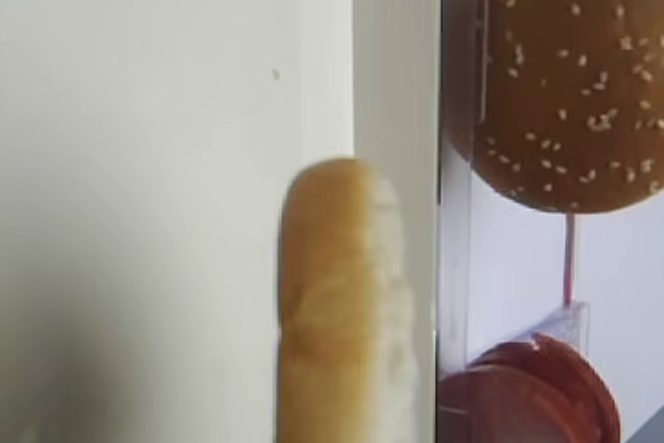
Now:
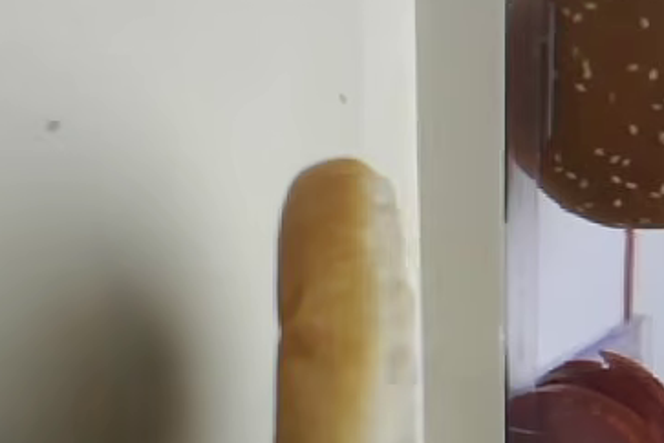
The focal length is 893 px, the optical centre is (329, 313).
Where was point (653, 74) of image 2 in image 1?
[583, 60]
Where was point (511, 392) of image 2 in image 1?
[442, 372]
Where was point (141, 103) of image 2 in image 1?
[63, 71]
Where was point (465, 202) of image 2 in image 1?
[399, 182]
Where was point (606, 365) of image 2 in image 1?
[537, 347]
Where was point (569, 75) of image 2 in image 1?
[502, 60]
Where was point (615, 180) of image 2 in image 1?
[546, 164]
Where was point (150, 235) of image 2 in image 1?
[72, 205]
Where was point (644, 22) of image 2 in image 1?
[575, 9]
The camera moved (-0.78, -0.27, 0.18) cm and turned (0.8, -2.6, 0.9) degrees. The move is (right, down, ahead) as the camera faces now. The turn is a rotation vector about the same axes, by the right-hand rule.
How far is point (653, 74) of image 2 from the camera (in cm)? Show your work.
Same point in image 1: (583, 60)
Lens distortion: small
Corrected for the turn = (583, 60) rotated by (-0.8, 2.6, -0.9) degrees = (622, 66)
Shift in x = 622 − 653 = -31 px
Pixels from centre = 622 − 329 = 293 px
Depth = (focal length × move right − pixels from centre × move ahead) / shift = (893 × (-0.78) − 293 × 0.18) / (-31) = (-696.54 − 52.74) / (-31) = -749.28 / (-31) = 24.2 cm
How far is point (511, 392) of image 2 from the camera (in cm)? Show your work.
Same point in image 1: (442, 372)
Lens distortion: small
Corrected for the turn = (442, 372) rotated by (-0.8, 2.6, -0.9) degrees = (485, 383)
Shift in x = 485 − 511 = -26 px
Pixels from centre = 485 − 329 = 156 px
Depth = (focal length × move right − pixels from centre × move ahead) / shift = (893 × (-0.78) − 156 × 0.18) / (-26) = (-696.54 − 28.08) / (-26) = -724.62 / (-26) = 27.9 cm
